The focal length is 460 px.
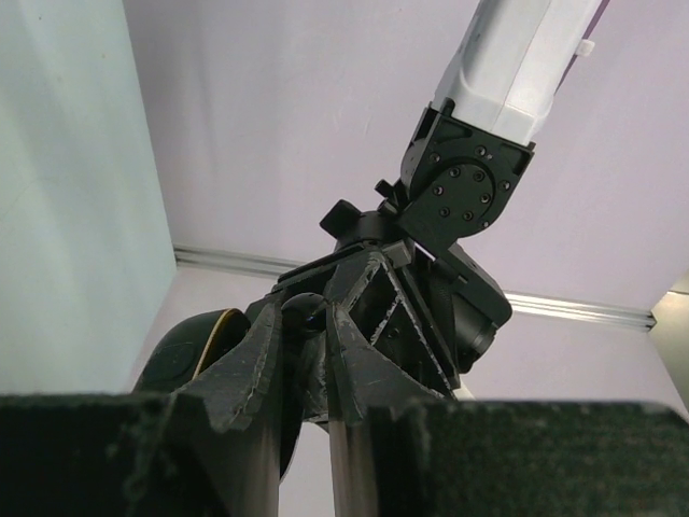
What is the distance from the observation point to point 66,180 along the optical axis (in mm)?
493

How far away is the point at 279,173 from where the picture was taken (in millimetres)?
791

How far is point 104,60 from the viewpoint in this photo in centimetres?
53.9

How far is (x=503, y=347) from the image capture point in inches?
35.05

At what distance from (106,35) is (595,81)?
0.647 metres

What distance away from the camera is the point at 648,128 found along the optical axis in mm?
710

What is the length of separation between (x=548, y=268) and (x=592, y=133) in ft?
0.910

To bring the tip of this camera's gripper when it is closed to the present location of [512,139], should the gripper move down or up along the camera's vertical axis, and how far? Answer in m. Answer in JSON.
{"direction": "up", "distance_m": 0.083}

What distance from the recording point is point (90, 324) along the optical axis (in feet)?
1.929

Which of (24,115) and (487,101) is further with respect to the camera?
(24,115)

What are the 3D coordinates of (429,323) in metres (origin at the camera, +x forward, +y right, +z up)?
(0.234, 0.041, -0.032)

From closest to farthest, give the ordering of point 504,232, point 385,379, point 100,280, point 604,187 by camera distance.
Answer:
point 385,379, point 100,280, point 604,187, point 504,232

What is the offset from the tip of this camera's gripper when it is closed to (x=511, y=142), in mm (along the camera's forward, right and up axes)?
(113, 104, 81)

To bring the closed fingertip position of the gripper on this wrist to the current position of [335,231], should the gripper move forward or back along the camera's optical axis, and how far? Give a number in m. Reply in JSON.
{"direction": "forward", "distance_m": 0.172}

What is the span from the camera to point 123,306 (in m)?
0.680

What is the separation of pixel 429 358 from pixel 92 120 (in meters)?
0.503

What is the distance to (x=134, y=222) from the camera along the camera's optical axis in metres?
0.677

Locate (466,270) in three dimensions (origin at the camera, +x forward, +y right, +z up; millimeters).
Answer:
(305, 78, -8)

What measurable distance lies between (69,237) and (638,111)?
0.784 m

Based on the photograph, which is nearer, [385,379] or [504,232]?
[385,379]

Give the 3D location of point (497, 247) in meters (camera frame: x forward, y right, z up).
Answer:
(0.872, 0.278, 0.021)

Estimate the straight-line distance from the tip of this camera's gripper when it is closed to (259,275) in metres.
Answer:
0.797

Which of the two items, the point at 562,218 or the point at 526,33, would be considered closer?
the point at 526,33

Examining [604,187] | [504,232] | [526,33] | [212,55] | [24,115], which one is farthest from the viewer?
[504,232]

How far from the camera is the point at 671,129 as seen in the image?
0.711 meters

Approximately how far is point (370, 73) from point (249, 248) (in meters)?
0.416

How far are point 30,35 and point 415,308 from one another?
439 mm
